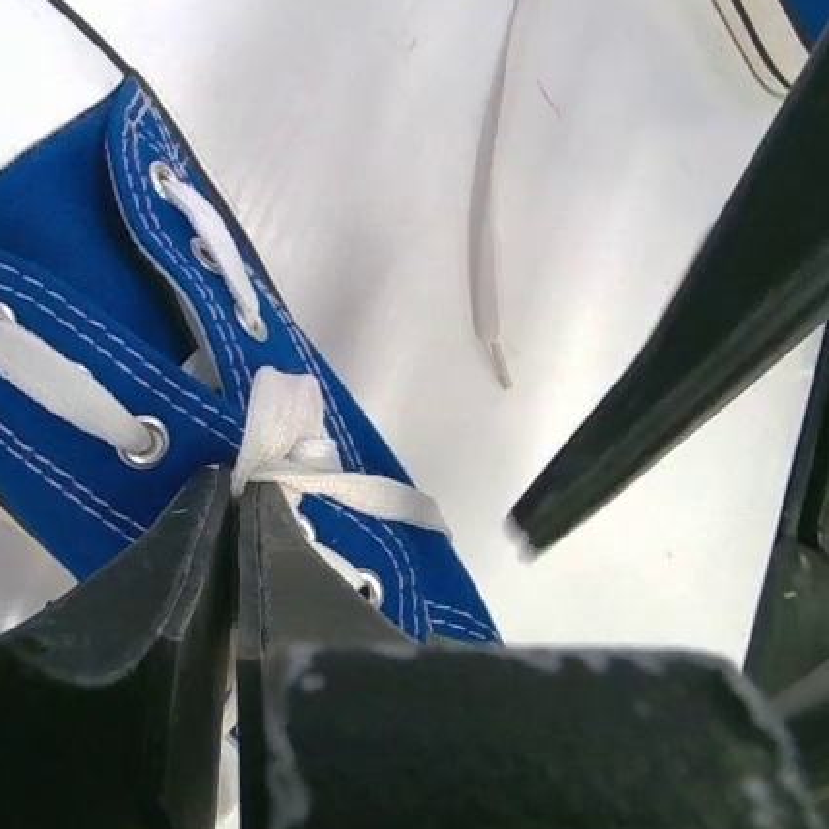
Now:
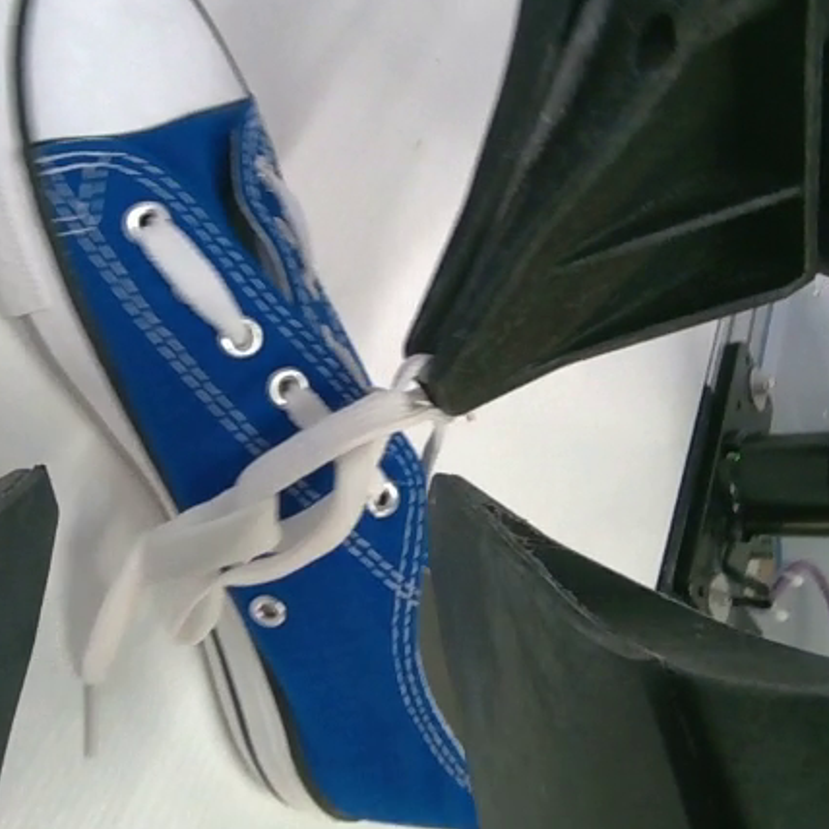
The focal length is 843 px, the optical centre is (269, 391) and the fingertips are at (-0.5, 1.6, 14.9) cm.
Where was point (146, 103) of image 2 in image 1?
out of view
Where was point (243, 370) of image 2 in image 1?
[153, 484]
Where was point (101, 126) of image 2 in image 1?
out of view
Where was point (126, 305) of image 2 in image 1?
out of view
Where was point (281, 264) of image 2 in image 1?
[199, 316]
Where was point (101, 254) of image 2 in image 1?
out of view
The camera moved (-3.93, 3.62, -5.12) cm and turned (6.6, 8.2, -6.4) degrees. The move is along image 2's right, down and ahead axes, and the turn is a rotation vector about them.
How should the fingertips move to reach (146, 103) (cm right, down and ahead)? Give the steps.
Same point in image 1: out of view, so can't triangulate
Estimated depth ≈ 20.0 cm
Right of the camera = (x − centre x) × depth ÷ focal length = (146 − 269) × 20.0 ÷ 843 = -2.9 cm
Down from the camera = (y − centre y) × depth ÷ focal length = (103 − 391) × 20.0 ÷ 843 = -6.8 cm
From the fingertips = (right, down, depth) − fingertips = (-2.9, -6.8, 20.0) − (-0.5, 1.6, 14.9) = (-2.4, -8.4, 5.1) cm
If I closed now, would that point be between the fingertips? no
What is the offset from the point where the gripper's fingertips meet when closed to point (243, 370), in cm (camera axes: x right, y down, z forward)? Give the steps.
Same point in image 1: (153, 484)
Lens distortion: small
Without the rotation = (153, 484) rotated by (-6.6, -8.2, 6.4) degrees = (7, 567)
Disparity in x = 7 − 243 = -236 px
Pixels from centre = 7 − 269 = -262 px
Depth = (focal length × move right − pixels from centre × move ahead) ÷ disparity = (843 × (-3.93) − (-262) × (-5.12)) ÷ (-236) = (-3312.99 − 1341.44) ÷ (-236) = -4654.43 ÷ (-236) = 19.7 cm
Right of the camera = (x − centre x) × depth ÷ focal length = (243 − 269) × 19.7 ÷ 843 = -0.6 cm
Down from the camera = (y − centre y) × depth ÷ focal length = (370 − 391) × 19.7 ÷ 843 = -0.5 cm
From the fingertips = (right, down, depth) − fingertips = (-0.6, -0.5, 19.7) − (-0.5, 1.6, 14.9) = (-0.1, -2.1, 4.8) cm
If I closed now, would that point be between the fingertips? no
